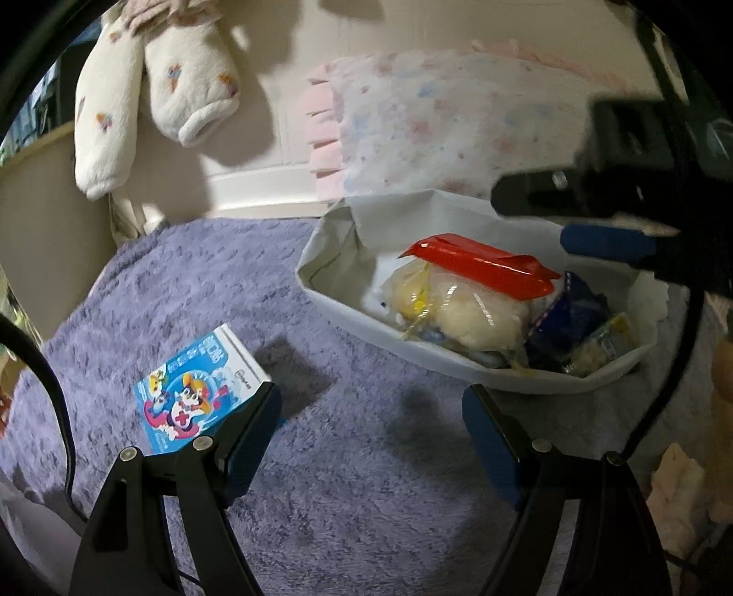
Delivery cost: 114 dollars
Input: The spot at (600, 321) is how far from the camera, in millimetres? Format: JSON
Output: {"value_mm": 206}
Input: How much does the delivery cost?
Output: 114 dollars
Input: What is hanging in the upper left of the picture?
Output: A pair of fluffy white items with small colourful patches is hanging there.
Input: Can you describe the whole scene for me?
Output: The view looks over a soft, purplish fleece surface with a small cartoon box on the left and a white bin of wrapped items on the right. A pale patterned pillow with a pink ruffled edge leans against the wall behind, and fluffy white items hang at the upper left. Black gripper parts and cables frame the view.
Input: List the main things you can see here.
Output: Blanket, cartoon box, white bin, wrapped packets, ruffled pillow, hanging fluffy items, gripper parts
